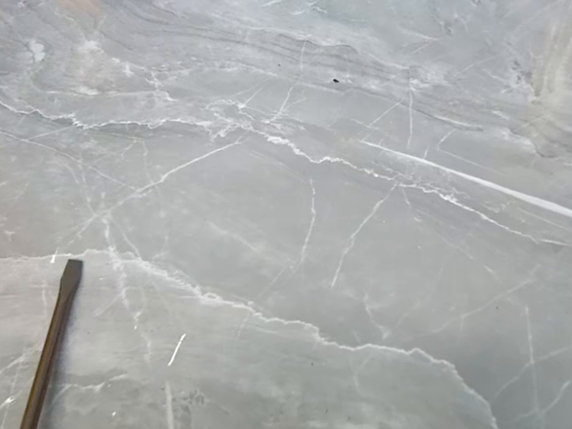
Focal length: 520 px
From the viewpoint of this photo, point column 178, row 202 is 244 millimeters away.
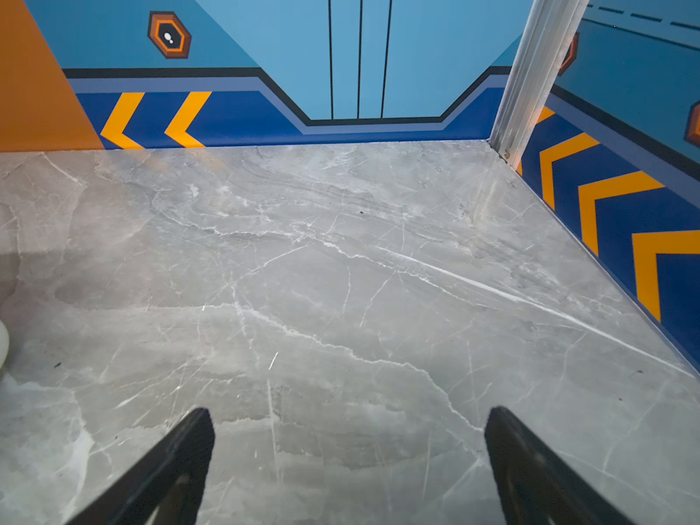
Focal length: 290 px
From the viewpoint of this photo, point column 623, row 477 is 156 millimeters away.
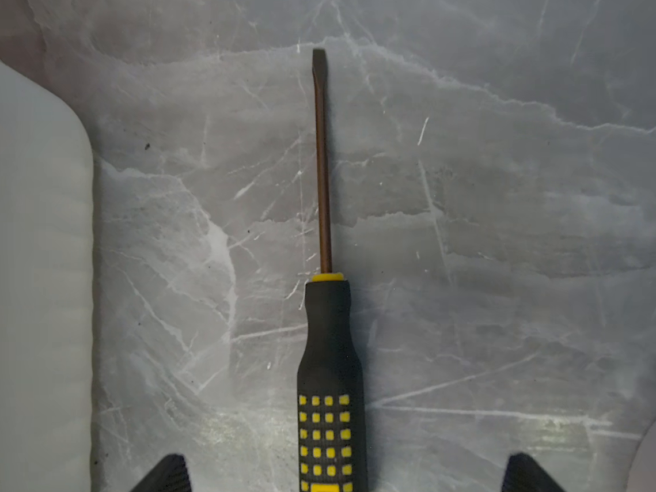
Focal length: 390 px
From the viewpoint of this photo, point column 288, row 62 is 187 millimeters away.
